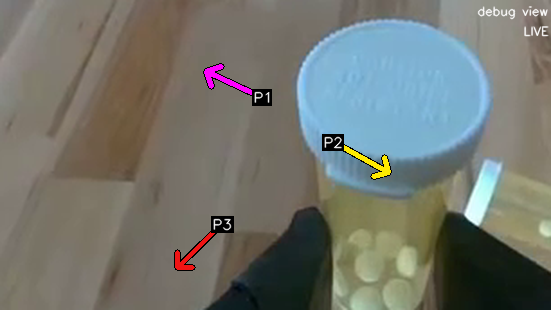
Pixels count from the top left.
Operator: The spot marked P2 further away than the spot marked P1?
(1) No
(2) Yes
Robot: (1)
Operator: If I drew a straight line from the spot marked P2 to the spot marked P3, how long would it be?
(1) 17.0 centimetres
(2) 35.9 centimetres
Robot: (1)
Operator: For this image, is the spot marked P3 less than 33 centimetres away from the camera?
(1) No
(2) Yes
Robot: (2)
